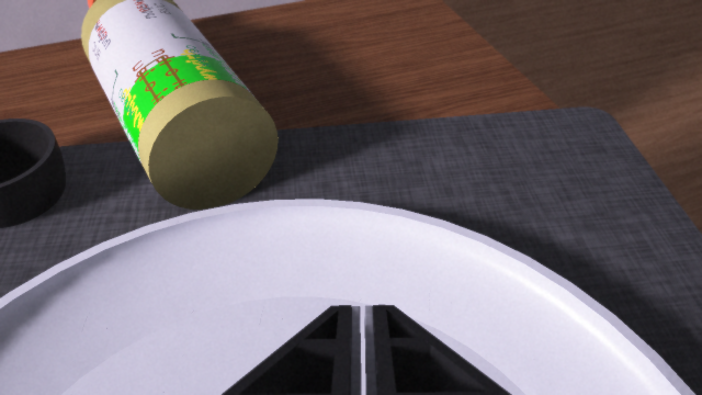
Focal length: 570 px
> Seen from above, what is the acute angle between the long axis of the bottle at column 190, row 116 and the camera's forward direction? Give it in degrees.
30°
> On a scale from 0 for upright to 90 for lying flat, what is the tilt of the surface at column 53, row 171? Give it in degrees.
4°
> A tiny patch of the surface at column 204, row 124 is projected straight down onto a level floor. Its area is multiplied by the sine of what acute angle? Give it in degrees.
0°
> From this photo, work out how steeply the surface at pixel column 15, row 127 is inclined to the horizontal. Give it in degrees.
88°
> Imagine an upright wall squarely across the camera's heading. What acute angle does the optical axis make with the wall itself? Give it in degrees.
46°
